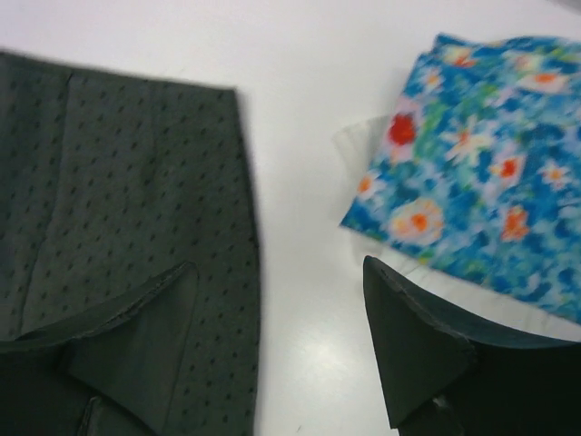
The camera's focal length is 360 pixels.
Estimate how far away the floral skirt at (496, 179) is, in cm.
28.1
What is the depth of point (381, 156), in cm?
27.6
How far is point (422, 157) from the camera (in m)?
0.271
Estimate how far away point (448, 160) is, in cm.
26.8
